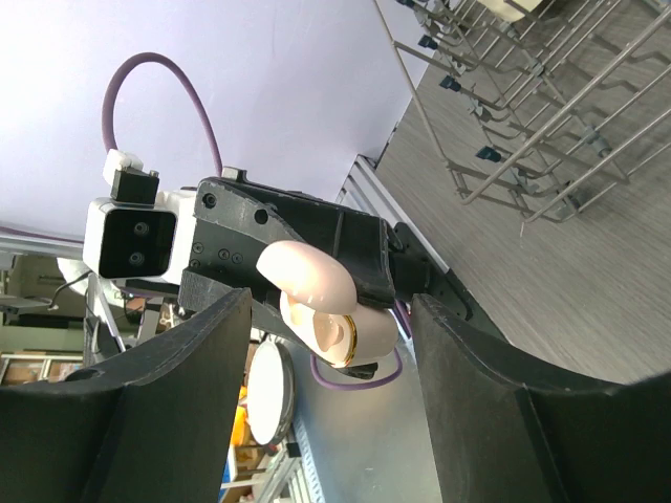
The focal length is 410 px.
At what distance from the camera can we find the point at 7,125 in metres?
0.573

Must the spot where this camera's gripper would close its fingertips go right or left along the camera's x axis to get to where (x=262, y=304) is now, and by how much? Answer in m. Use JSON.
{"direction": "left", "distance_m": 0.034}

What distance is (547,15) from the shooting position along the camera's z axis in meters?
0.427

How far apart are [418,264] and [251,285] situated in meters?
0.345

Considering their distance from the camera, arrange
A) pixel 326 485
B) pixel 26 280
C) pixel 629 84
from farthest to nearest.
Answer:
pixel 26 280 > pixel 326 485 > pixel 629 84

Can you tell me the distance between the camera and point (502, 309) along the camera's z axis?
0.444 meters

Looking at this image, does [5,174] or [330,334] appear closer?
[330,334]

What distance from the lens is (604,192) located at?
13.23 inches

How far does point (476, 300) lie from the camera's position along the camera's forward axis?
0.479 metres

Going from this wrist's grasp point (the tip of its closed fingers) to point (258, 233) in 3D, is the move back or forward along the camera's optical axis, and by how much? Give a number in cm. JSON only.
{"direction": "forward", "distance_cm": 5.4}

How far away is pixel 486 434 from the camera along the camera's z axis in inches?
2.89

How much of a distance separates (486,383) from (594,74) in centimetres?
42.5

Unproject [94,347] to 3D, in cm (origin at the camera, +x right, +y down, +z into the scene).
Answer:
(-39.1, 15.6, 65.7)

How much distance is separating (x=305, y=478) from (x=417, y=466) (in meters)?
0.329

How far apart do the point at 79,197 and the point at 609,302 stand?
74.1 cm

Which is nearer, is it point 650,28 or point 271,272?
point 271,272

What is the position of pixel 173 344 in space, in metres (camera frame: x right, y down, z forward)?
(-0.036, 0.021, 0.091)

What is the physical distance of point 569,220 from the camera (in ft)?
1.286

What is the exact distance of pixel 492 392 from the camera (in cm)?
7.1

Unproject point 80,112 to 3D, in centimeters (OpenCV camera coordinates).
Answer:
(-37.3, -20.1, 59.0)

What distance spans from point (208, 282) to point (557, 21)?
1.438 feet

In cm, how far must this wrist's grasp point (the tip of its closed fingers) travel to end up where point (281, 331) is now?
5.5

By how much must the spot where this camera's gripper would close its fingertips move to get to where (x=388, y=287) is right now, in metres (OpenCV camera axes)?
(0.022, -0.004, 0.006)

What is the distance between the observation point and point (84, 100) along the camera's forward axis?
58.2 centimetres

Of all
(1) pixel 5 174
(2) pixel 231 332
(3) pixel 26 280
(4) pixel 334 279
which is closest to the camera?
(2) pixel 231 332

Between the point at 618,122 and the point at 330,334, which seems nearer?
the point at 330,334

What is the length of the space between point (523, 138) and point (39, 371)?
459.2 centimetres
